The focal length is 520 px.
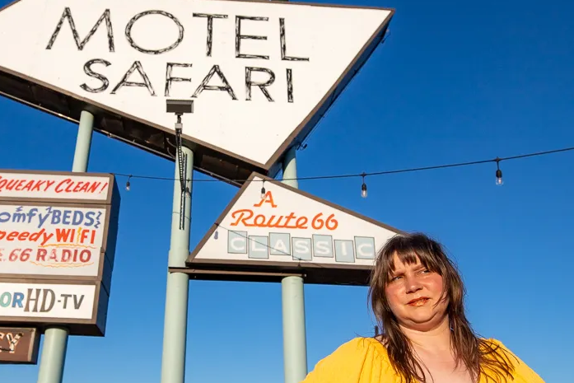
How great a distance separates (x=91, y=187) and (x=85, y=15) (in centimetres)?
396

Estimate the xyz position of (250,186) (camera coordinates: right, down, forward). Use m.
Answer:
(-0.62, -0.08, 8.44)

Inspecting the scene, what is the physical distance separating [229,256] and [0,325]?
11.0ft

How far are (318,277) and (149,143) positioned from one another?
397cm

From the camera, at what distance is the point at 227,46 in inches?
388

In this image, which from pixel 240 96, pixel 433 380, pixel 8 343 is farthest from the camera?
pixel 240 96

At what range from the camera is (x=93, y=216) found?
7.63m

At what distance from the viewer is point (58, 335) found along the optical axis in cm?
682

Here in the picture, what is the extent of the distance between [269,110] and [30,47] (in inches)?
179

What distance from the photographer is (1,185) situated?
772 cm

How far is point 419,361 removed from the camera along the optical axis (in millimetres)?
1694

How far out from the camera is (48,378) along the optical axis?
6.62 metres

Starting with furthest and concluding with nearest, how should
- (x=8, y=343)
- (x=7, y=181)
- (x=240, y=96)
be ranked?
(x=240, y=96)
(x=7, y=181)
(x=8, y=343)

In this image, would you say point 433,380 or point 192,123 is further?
point 192,123

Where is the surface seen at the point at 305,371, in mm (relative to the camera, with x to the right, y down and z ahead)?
(236, 2617, 7579)

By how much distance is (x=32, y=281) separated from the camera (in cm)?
701

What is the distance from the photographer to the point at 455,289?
188cm

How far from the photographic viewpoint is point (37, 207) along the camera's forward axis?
765 cm

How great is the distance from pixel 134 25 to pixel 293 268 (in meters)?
5.63

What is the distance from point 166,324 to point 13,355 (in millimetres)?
2134

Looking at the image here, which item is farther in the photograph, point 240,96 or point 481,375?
point 240,96

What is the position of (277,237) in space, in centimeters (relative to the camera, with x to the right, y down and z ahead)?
(-17, 71, 798)

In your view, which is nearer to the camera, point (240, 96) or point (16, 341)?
point (16, 341)
